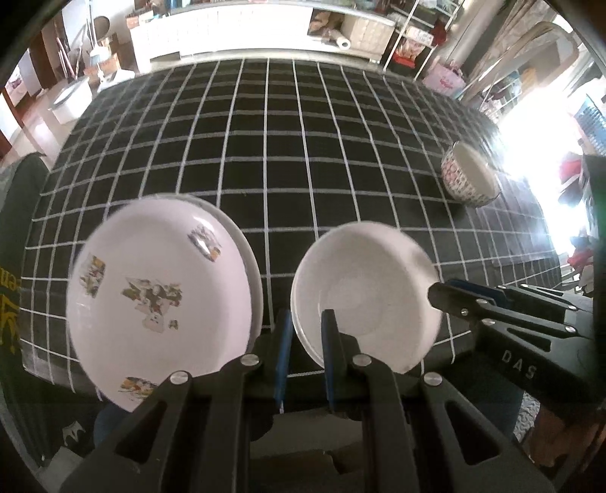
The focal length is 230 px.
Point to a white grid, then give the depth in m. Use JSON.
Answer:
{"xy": [287, 151], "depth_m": 0.261}

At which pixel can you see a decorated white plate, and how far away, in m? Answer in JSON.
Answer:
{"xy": [159, 288], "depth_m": 0.169}

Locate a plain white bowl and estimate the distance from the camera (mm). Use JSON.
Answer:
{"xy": [363, 292], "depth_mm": 170}

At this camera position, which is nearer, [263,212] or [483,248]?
[263,212]

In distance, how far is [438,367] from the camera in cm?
20.5

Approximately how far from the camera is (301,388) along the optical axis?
179mm

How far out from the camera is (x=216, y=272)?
0.607 ft

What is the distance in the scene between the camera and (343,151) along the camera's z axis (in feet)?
0.914

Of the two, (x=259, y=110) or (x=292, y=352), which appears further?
(x=259, y=110)

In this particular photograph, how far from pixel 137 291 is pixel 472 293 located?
0.836 ft

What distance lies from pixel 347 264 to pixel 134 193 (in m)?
0.245

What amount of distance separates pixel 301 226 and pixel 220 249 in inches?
3.41

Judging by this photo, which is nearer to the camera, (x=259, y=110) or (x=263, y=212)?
(x=263, y=212)

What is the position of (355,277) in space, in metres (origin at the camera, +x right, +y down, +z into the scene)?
(0.037, 0.017, 0.170)

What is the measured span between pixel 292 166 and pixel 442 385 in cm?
25.1

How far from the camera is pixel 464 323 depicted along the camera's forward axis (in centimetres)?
22.9

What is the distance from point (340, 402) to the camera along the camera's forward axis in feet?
0.210

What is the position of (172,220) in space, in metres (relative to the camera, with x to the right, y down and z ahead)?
(-0.118, -0.030, 0.179)

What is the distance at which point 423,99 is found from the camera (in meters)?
0.393

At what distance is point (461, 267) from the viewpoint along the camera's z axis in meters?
0.256
